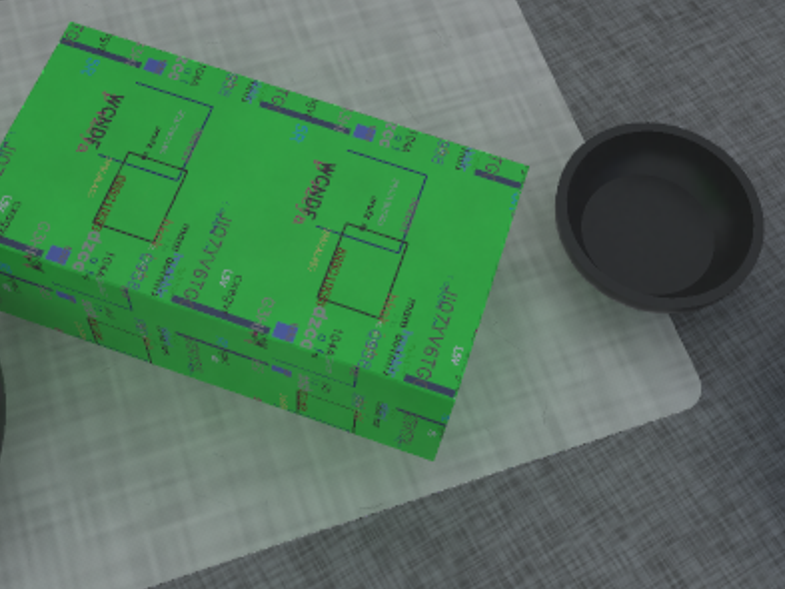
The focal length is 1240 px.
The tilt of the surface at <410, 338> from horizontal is 0 degrees.
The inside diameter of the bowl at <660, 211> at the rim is 80 millimetres.
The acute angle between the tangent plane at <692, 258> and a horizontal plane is 0 degrees.
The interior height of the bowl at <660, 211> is 21 millimetres.
